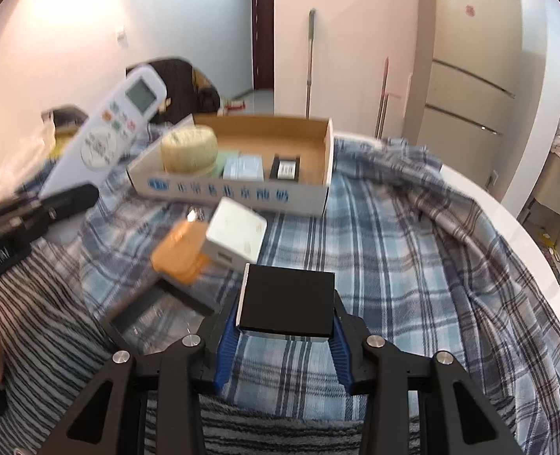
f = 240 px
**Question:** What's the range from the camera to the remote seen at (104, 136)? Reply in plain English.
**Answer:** 0.124 metres.

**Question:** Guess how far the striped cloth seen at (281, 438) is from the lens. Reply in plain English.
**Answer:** The striped cloth seen at (281, 438) sits about 0.084 metres away.

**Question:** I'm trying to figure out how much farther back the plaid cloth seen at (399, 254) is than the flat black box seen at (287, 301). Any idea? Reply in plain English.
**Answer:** That's about 0.112 metres.

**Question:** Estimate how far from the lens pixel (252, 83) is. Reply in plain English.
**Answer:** It's roughly 3.890 metres from the lens.

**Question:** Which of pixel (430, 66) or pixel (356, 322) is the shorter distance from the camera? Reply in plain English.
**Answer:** That would be pixel (356, 322).

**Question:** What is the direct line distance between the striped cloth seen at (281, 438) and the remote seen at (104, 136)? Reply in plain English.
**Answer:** Roughly 0.208 metres.

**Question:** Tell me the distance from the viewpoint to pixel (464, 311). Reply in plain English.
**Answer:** Looks like 0.152 metres.

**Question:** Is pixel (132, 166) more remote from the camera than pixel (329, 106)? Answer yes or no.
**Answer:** No.

